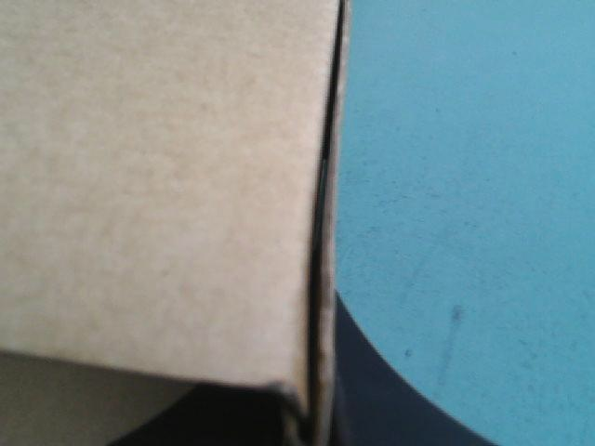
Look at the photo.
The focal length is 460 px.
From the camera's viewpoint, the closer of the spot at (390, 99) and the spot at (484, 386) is the spot at (484, 386).
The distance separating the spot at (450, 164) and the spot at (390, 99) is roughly 6.5 cm.
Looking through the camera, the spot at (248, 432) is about 6.2 cm away.
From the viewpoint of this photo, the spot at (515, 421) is 24.9 cm away.
